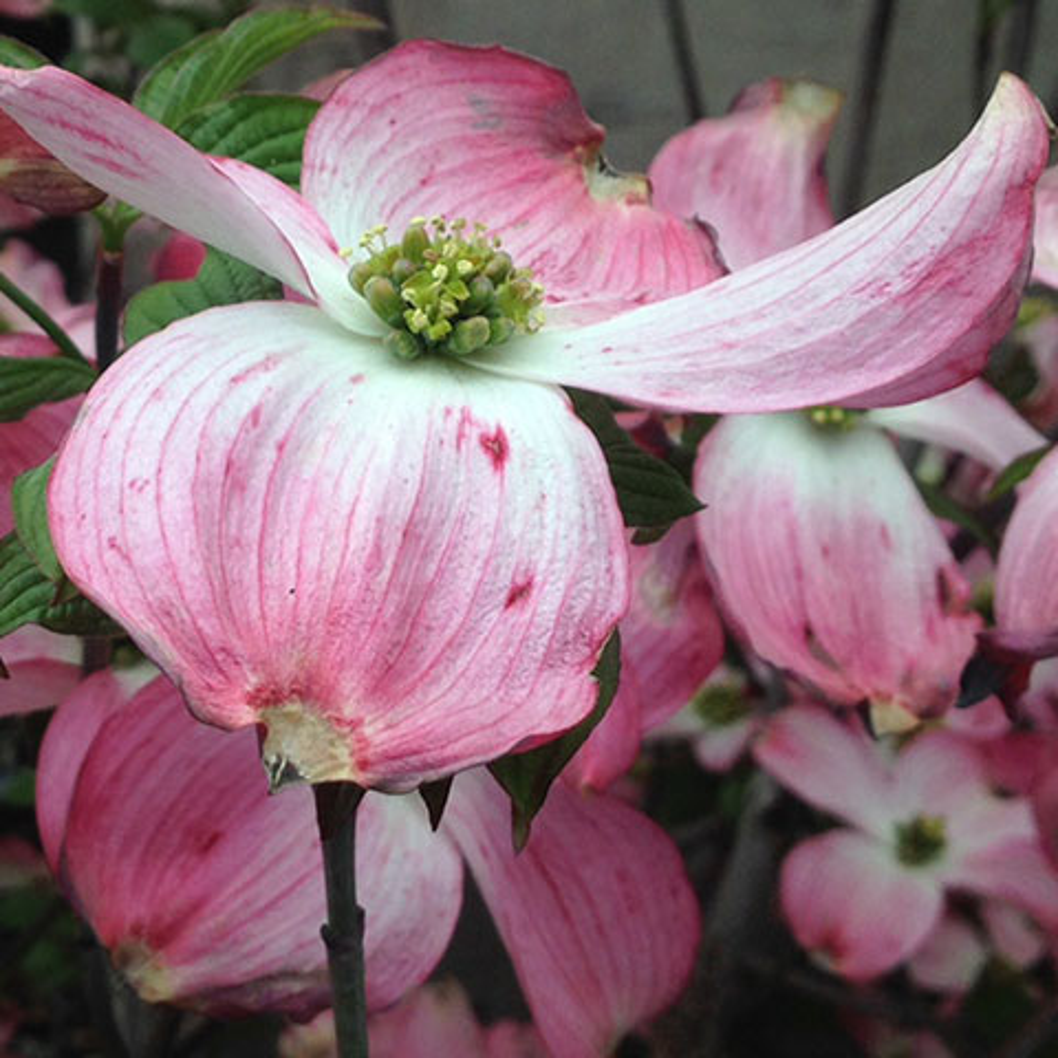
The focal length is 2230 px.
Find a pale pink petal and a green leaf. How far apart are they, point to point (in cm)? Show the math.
Pale pink petal: pixel (347, 541), depth ≈ 14.3 cm
Green leaf: pixel (232, 58), depth ≈ 18.6 cm
Gap in the image plane ≈ 4.2 cm
Depth gap = 18.6 - 14.3 = 4.3 cm
Distance = √(gap in the image plane² + depth gap²) = √(4.2² + 4.3²) = 6.0 cm
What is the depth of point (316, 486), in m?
0.15
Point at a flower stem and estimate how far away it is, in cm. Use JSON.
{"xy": [109, 307], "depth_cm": 18.5}
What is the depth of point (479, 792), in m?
0.18
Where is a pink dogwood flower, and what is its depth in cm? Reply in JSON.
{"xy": [832, 468], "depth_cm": 20.3}
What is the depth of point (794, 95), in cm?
21.4
